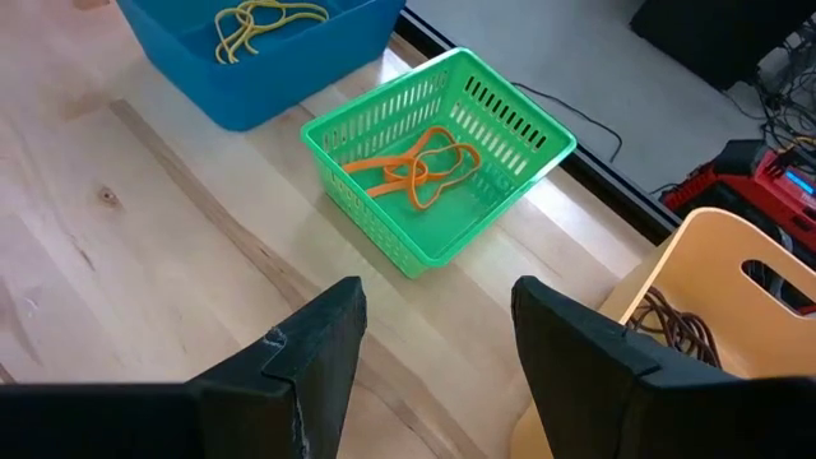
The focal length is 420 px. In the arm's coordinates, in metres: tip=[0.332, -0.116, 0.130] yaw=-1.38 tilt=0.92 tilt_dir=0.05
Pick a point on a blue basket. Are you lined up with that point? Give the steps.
Blue basket: at (313, 51)
Spot straight below the gripper: (378, 389)
Offset right in the image ≈ -0.060 m
Offset up in the image ≈ 0.208 m
Image right, in the arm's axes = (cos(yaw), sin(yaw)) = (cos(-1.38), sin(-1.38)) = (0.190, -0.982)
Image up, in the arm's axes = (-sin(yaw), cos(yaw)) = (0.982, 0.190)
Move = offset right × image right + offset up × image up = -0.060 × (0.190, -0.982) + 0.208 × (0.982, 0.190) = (0.193, 0.098) m
Target = tip + move = (0.332, -0.116) + (0.193, 0.098) = (0.525, -0.018) m
Distance to move = √(0.193² + 0.098²) = 0.216 m
Lined up (within 0.02 m)? 0.216 ≥ 0.02, so no
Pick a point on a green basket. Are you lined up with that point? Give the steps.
Green basket: at (451, 94)
Spot straight below the gripper: (378, 389)
Offset right in the image ≈ 0.046 m
Offset up in the image ≈ 0.213 m
Image right, in the arm's axes = (cos(yaw), sin(yaw)) = (cos(-1.38), sin(-1.38)) = (0.190, -0.982)
Image up, in the arm's axes = (-sin(yaw), cos(yaw)) = (0.982, 0.190)
Move = offset right × image right + offset up × image up = 0.046 × (0.190, -0.982) + 0.213 × (0.982, 0.190) = (0.218, -0.005) m
Target = tip + move = (0.332, -0.116) + (0.218, -0.005) = (0.550, -0.121) m
Distance to move = √(0.218² + (-0.005)²) = 0.218 m
Lined up (within 0.02 m)? 0.218 ≥ 0.02, so no
